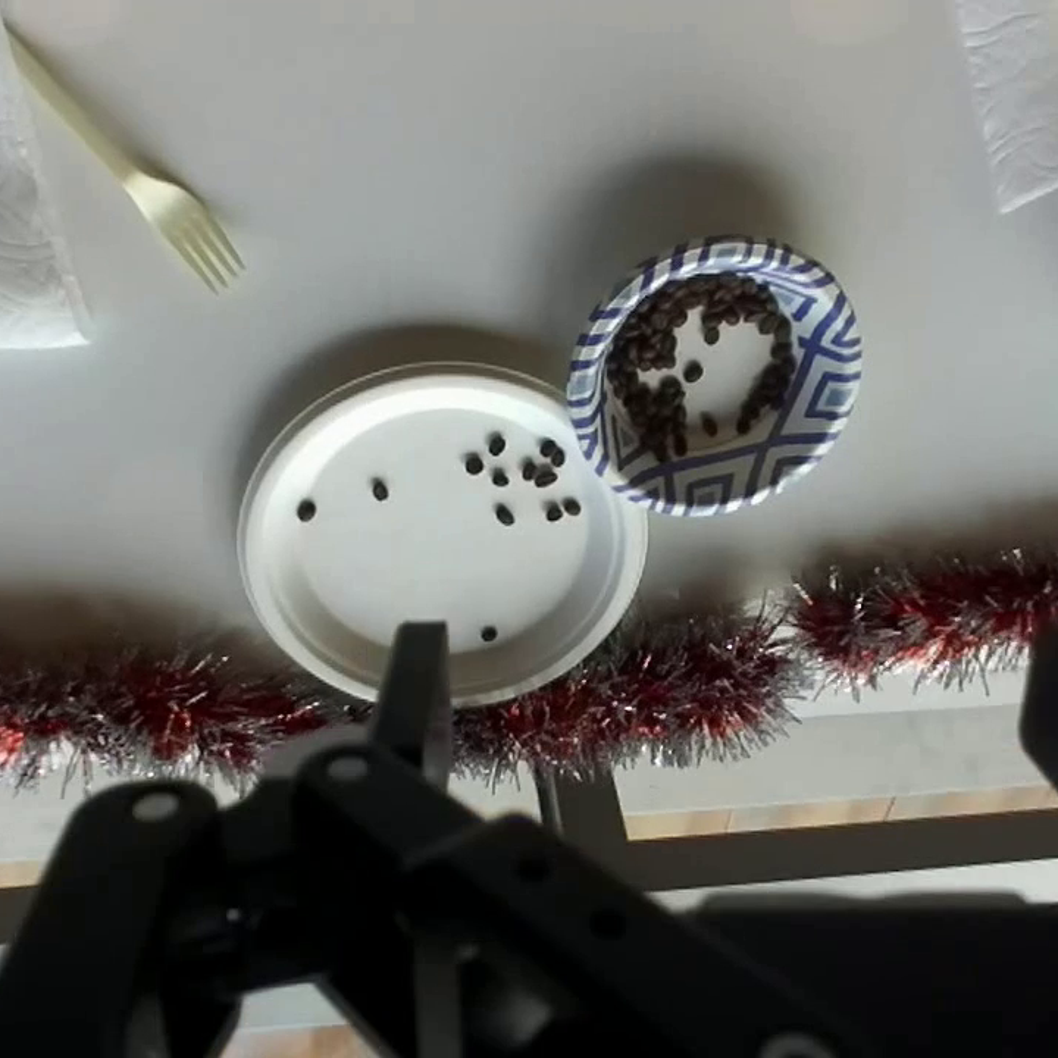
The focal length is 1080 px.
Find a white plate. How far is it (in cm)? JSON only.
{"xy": [400, 566], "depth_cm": 61.6}
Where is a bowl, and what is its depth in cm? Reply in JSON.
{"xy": [823, 362], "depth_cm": 55.5}
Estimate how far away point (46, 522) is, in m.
0.58
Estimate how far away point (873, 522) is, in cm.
64.3
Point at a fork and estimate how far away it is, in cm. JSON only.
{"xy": [162, 199], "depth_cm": 49.1}
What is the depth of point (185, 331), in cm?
53.3
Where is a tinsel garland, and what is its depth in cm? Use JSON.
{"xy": [957, 610], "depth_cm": 64.9}
